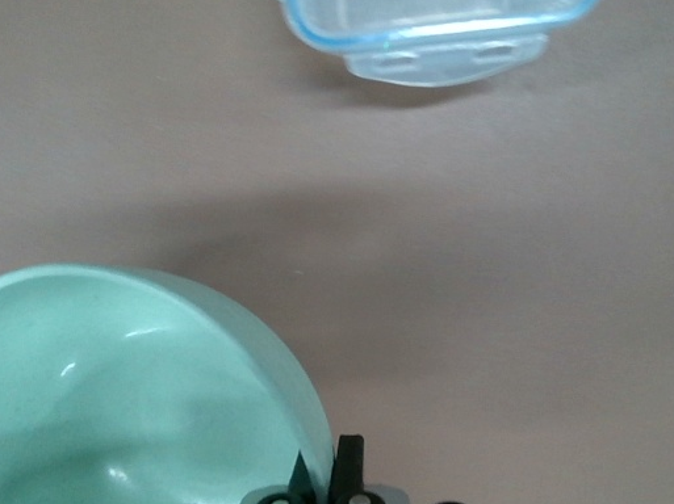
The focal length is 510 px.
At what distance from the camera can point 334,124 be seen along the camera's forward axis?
28.1 centimetres

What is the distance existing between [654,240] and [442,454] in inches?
7.09

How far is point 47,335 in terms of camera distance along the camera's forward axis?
17.7 centimetres

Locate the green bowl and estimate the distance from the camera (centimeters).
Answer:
(100, 407), 19.3 centimeters

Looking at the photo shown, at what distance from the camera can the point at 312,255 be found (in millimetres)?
297

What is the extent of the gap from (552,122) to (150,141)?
0.726 ft

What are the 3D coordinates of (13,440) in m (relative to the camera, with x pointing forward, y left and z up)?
(0.174, 0.109, -0.064)

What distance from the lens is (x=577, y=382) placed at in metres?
0.296

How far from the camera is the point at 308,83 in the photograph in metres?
0.279

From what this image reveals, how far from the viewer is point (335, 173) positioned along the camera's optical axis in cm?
28.6

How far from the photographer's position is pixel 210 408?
0.646 ft

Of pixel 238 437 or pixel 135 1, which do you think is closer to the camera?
pixel 238 437

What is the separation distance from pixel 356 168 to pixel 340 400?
5.59 inches

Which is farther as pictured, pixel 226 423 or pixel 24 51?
pixel 24 51

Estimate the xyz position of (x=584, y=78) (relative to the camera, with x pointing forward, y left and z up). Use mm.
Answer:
(264, -130, 92)

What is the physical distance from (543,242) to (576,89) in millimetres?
83

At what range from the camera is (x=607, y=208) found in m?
0.275

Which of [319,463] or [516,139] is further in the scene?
[516,139]
